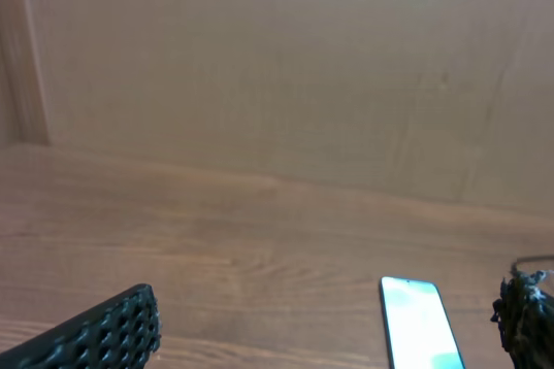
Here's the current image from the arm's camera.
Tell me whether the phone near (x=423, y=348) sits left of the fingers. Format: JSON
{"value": false}
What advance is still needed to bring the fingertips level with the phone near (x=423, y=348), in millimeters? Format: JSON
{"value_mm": 168}
